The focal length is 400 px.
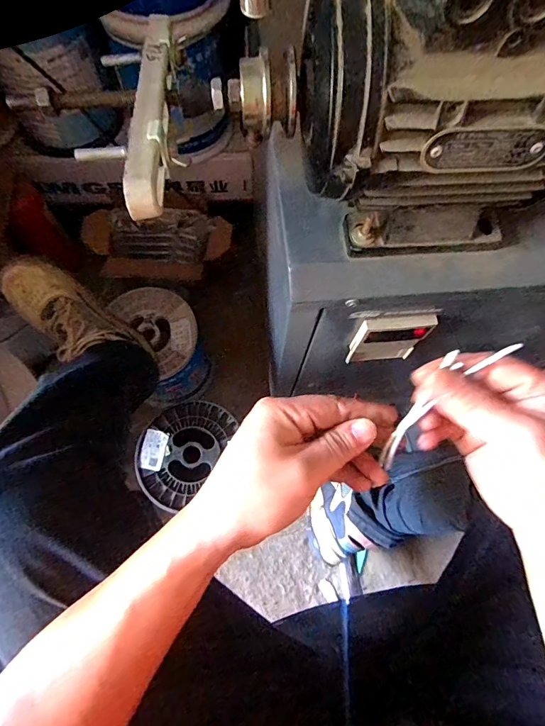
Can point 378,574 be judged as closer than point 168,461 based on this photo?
No

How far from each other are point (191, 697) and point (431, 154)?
0.44 meters

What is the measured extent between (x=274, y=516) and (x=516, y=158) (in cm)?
25.8

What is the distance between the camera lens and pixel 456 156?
235mm

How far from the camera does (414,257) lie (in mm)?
324

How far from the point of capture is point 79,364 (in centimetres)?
45.2

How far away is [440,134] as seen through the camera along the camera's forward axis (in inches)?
8.77

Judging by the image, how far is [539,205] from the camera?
32.5 cm

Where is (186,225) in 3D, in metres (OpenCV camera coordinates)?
(-0.193, -0.309, 0.886)

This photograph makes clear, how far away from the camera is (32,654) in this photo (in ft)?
0.79

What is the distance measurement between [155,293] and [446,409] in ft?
2.21

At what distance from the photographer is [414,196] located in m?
0.27

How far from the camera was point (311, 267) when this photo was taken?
31.8 centimetres

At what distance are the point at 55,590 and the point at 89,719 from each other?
0.07 metres

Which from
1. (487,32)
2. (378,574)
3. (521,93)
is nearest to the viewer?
(487,32)

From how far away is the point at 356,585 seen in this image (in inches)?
30.73

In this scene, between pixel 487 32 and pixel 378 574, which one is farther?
pixel 378 574

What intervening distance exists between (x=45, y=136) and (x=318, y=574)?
1026mm

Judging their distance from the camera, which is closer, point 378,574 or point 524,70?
point 524,70

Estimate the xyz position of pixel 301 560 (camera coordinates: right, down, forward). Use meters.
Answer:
(0.064, 0.437, 0.875)

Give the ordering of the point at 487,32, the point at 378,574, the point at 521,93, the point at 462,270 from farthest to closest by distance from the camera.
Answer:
the point at 378,574 → the point at 462,270 → the point at 521,93 → the point at 487,32

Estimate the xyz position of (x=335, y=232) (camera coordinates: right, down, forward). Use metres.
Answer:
(0.052, -0.107, 0.325)

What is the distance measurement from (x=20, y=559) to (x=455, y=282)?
15.03 inches
